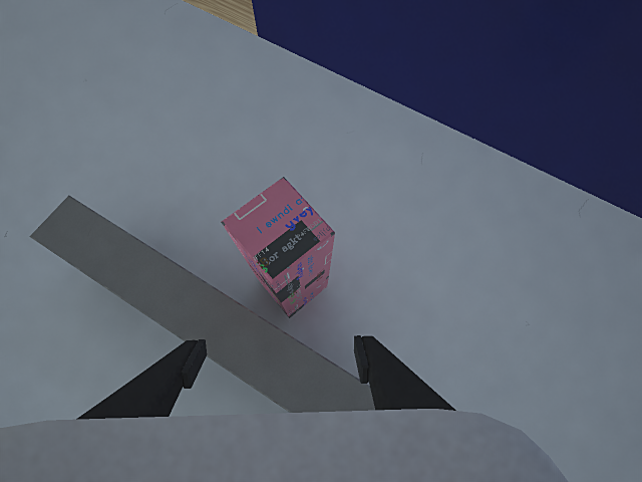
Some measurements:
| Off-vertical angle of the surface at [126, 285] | 90 degrees |
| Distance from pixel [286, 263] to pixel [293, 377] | 2.5 in |
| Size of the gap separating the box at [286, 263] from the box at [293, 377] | 0.4 in |
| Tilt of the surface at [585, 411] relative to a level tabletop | 0 degrees |
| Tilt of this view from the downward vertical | 20 degrees |
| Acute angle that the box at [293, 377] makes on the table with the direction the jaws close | 33 degrees |
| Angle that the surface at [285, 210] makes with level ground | 0 degrees |
